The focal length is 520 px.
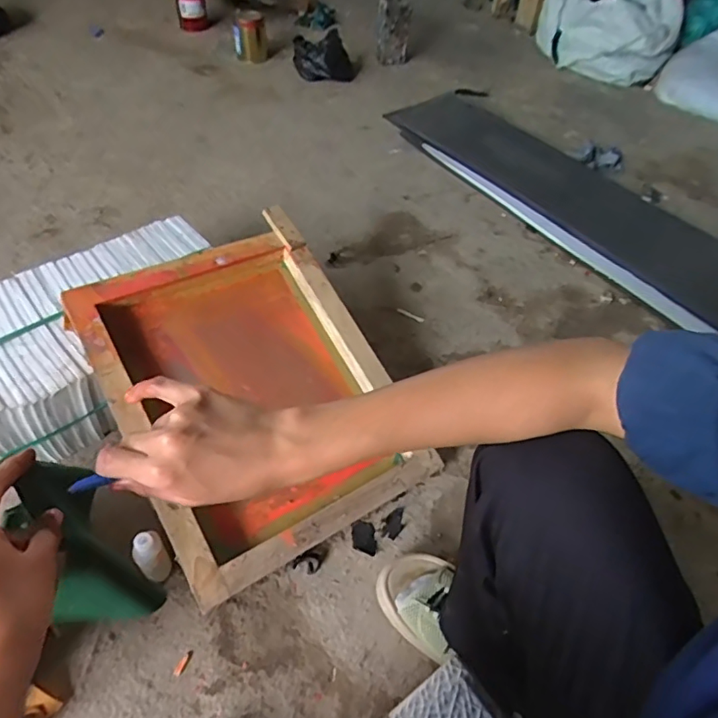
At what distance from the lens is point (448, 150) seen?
1.344 metres

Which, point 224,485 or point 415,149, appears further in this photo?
point 415,149

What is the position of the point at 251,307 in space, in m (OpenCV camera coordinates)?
(-0.165, -0.079, 0.798)

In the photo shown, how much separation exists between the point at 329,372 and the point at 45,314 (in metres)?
0.433

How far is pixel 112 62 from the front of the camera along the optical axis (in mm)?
1671

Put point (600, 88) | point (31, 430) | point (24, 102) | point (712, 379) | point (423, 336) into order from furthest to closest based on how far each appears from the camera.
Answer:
point (600, 88) > point (24, 102) > point (423, 336) > point (31, 430) > point (712, 379)

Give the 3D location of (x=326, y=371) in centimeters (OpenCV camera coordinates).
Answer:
(-5.1, 1.9, 80.7)

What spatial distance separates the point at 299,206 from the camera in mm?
1203

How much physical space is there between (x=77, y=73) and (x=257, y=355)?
141.5 cm

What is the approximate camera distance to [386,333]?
3.194 ft

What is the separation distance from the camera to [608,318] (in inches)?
41.01

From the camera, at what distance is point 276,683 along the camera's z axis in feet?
1.968

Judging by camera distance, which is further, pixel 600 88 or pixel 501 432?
pixel 600 88

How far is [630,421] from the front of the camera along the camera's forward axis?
0.286 meters

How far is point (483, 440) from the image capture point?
1.128 ft

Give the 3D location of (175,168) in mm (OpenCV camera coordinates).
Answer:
(-463, -481, 1314)

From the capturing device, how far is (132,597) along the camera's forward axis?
0.367 m

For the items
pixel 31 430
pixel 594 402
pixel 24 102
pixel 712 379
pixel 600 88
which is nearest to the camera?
pixel 712 379

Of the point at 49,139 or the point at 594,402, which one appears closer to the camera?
the point at 594,402

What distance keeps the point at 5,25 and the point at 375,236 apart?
167.6cm

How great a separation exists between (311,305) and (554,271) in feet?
1.959

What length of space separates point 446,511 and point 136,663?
42.8 centimetres

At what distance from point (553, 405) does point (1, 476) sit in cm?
33.7
